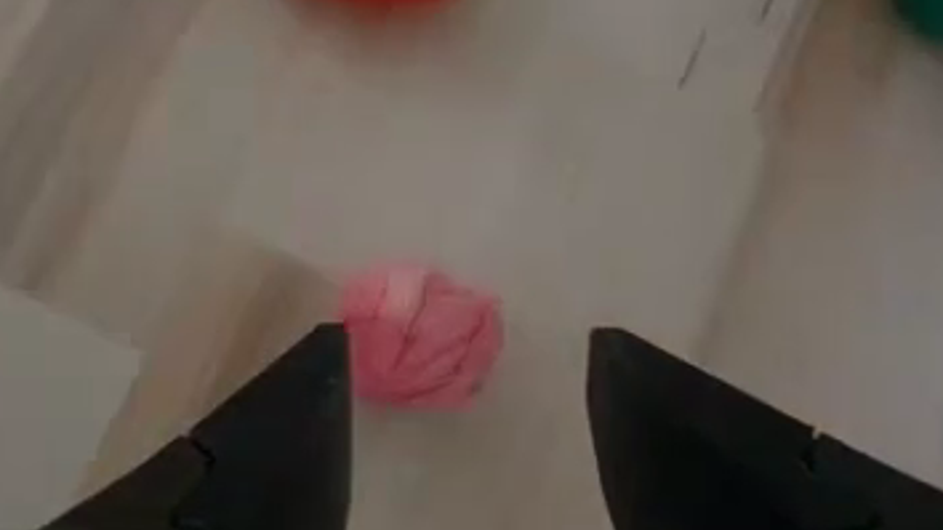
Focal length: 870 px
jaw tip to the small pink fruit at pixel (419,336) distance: 1.3 in.
